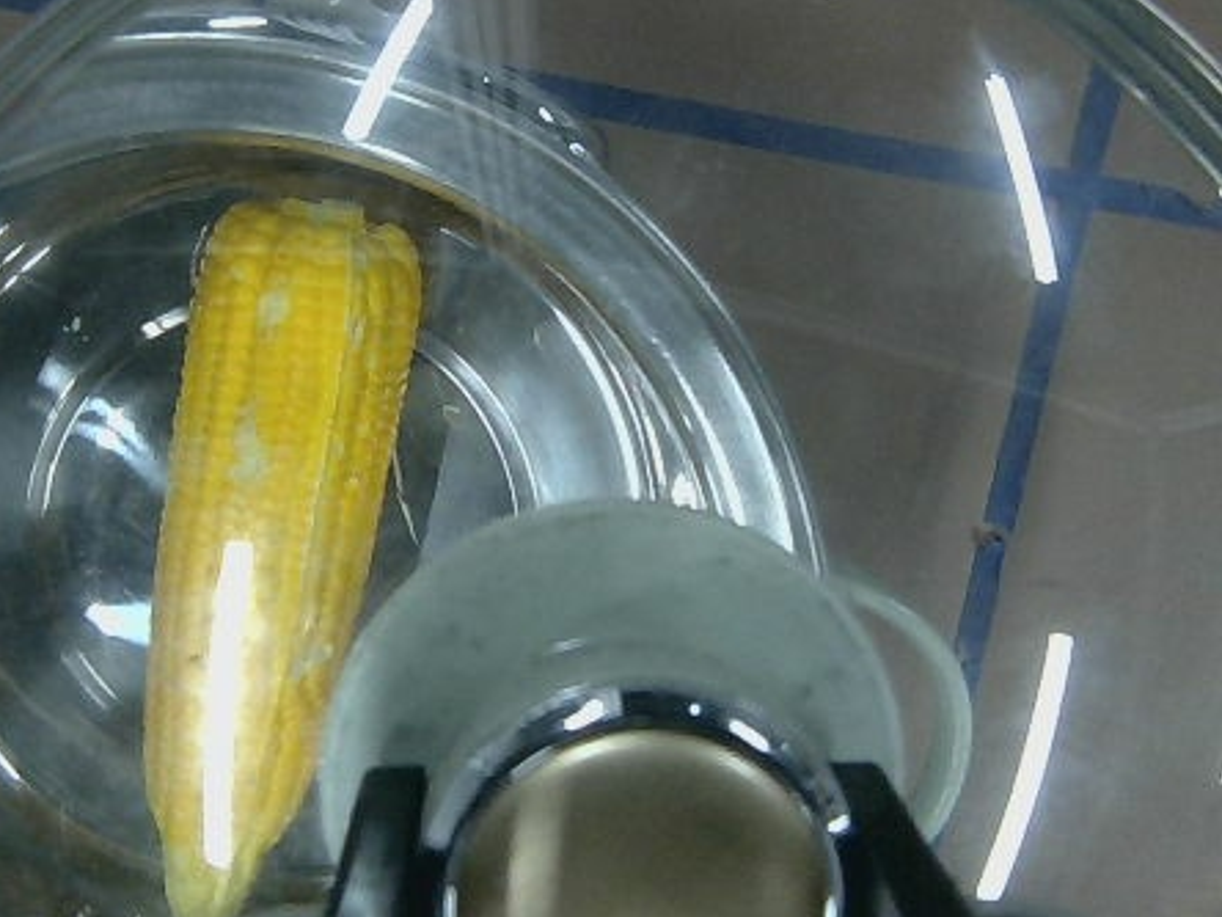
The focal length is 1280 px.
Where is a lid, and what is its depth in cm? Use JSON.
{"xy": [1127, 535], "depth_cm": 39.0}
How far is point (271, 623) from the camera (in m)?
0.288
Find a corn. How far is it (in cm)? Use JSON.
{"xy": [276, 563], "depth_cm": 28.5}
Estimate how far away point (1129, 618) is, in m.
0.393
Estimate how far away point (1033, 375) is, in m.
0.382
